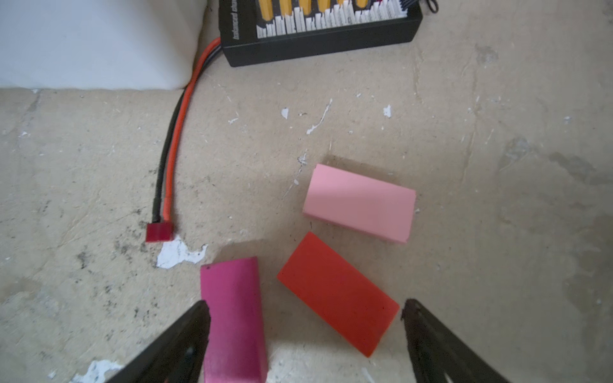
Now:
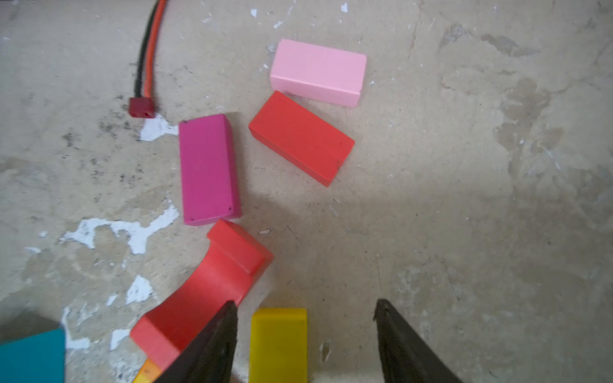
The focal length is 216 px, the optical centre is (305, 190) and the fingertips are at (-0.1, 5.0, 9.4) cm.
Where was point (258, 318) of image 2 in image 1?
out of view
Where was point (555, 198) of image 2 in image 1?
out of view
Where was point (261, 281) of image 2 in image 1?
out of view
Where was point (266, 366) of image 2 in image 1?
out of view
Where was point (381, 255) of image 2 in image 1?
out of view
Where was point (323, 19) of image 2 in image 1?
[362, 125]
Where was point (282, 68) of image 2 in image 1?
[317, 204]
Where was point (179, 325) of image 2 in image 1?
out of view
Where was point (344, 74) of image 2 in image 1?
[389, 216]
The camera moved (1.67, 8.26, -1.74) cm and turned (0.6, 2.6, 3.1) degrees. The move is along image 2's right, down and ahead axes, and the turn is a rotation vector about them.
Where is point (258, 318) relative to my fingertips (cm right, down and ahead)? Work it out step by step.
Same point in image 1: out of view, so can't triangulate
Depth ≈ 11.0 cm
Right of the camera ≈ -2.4 cm
Down from the camera ≈ 6.1 cm
From the fingertips = (right, down, depth) - fingertips = (-2.4, 6.1, 11.0) - (-0.1, 5.0, 9.4) = (-2.3, 1.1, 1.6) cm
Would closing now pinch that exact spot? maybe
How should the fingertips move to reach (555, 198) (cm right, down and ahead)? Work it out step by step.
Same point in image 1: out of view, so can't triangulate
Depth ≈ 13.8 cm
Right of the camera = (x - centre x) · depth / focal length = (555 - 305) · 13.8 / 216 = 16.0 cm
Down from the camera = (y - centre y) · depth / focal length = (198 - 190) · 13.8 / 216 = 0.5 cm
From the fingertips = (right, down, depth) - fingertips = (16.0, 0.5, 13.8) - (-0.1, 5.0, 9.4) = (16.1, -4.5, 4.4) cm
Would closing now pinch that exact spot? no
